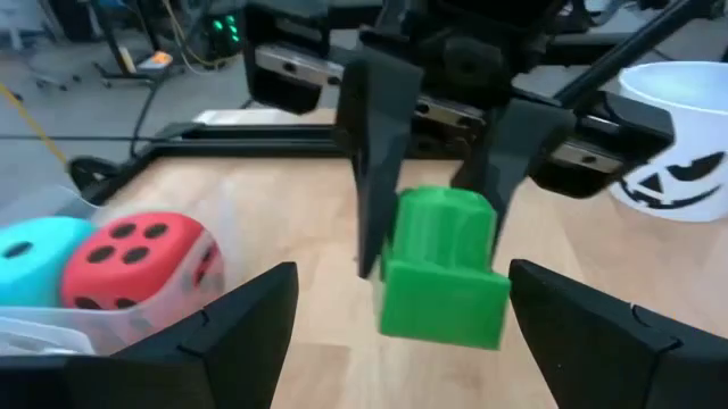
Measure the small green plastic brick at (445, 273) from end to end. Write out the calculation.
Real size: about 4.6 cm
Edge pixels: (437, 341), (456, 188)
Size in pixels = sqrt((456 - 437)^2 + (341 - 188)^2) = 154 px
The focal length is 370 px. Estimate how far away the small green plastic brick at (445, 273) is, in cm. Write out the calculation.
Depth = focal length * real size / size in pixels = 370 * 4.6 / 154 = 11.1 cm
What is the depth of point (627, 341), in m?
0.063
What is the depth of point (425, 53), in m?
0.156
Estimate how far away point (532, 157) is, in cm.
14.2
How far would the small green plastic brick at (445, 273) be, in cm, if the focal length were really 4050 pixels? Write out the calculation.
Depth = focal length * real size / size in pixels = 4050 * 4.6 / 154 = 121.0 cm
